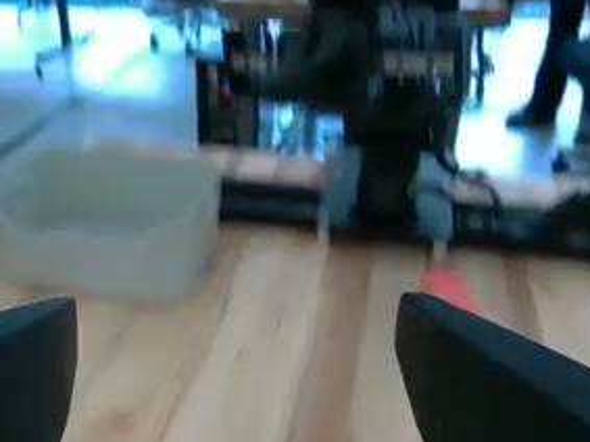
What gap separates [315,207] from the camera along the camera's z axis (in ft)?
2.342

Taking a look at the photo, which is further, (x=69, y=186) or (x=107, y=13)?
(x=107, y=13)

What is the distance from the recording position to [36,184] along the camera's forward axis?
0.650m

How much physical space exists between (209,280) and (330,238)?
0.139 metres

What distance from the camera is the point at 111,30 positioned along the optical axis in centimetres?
478.0

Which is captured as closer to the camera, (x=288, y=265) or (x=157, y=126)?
(x=288, y=265)

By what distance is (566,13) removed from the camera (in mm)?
2787

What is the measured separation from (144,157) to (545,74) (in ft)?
9.152

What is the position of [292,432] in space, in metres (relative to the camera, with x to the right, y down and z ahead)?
(-0.003, 0.140, 0.454)

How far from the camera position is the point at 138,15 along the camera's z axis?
15.468ft

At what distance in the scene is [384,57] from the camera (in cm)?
47.8

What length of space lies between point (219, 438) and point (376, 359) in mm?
143

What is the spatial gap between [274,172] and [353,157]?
9.1 centimetres

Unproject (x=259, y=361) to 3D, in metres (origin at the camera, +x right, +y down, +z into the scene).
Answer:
(-0.028, 0.106, 0.515)

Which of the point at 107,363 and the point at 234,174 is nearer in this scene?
the point at 107,363

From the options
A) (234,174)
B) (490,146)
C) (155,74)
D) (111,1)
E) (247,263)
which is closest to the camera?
(247,263)

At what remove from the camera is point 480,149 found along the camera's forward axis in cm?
303.3

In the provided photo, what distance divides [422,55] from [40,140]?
299.9 centimetres

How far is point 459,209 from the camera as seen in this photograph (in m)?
0.707

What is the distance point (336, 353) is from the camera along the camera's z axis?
1.735 feet

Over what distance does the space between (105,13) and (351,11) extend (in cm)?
464.7

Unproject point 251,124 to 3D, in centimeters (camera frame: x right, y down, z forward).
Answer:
(-15.3, -32.6, 227.9)

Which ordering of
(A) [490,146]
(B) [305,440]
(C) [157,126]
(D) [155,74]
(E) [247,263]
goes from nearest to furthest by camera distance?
(B) [305,440] < (E) [247,263] < (A) [490,146] < (C) [157,126] < (D) [155,74]
